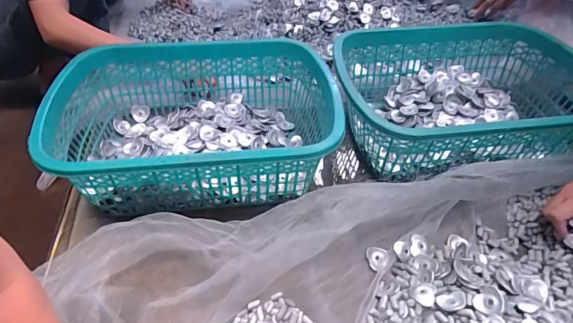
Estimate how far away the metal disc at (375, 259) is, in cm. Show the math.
Endpoints: (377, 247), (377, 272)
Real size: about 3.8 cm
Apparent size = 272 - 247 = 25 px
Focal length: about 390 px
Distance = focal length * real size / apparent size = 390 * 3.8 / 25 = 59.3 cm
